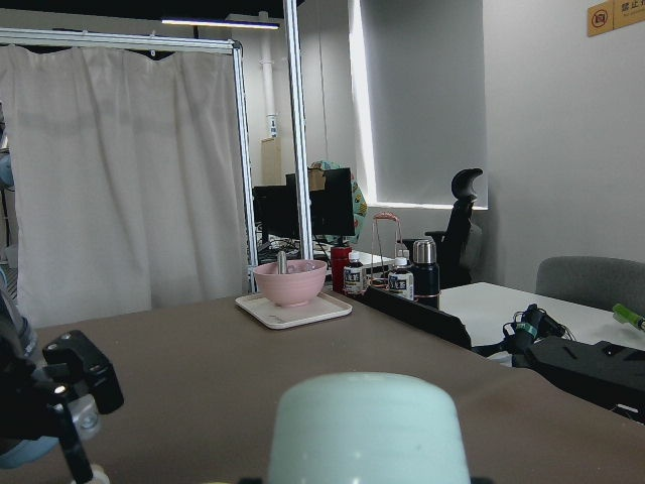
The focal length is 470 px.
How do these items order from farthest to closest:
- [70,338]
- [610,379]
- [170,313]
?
[170,313], [610,379], [70,338]

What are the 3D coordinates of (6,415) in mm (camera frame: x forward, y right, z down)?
(243, -167, 92)

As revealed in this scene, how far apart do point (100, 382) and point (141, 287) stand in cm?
163.2

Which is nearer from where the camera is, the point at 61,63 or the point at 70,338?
the point at 70,338

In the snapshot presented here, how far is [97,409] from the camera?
0.245 m

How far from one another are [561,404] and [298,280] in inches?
26.37

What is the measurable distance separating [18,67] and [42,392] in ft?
5.916

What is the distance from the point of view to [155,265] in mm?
1813

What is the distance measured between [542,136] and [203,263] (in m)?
2.171

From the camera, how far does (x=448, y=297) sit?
1530 mm

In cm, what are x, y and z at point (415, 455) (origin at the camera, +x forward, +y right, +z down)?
(11.4, 2.2, 5.2)

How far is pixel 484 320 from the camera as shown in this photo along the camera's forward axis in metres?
1.276

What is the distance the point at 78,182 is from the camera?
1707 millimetres

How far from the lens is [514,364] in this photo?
0.776 m

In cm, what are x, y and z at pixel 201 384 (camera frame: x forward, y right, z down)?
(77.6, -20.4, 24.0)

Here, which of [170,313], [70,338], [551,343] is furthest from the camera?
[170,313]

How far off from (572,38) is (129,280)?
2.622m

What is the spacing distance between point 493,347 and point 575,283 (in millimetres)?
598

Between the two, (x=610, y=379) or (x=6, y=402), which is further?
(x=610, y=379)

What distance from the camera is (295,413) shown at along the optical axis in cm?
13.2

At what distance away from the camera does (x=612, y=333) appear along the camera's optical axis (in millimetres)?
1116

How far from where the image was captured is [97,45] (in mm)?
1691
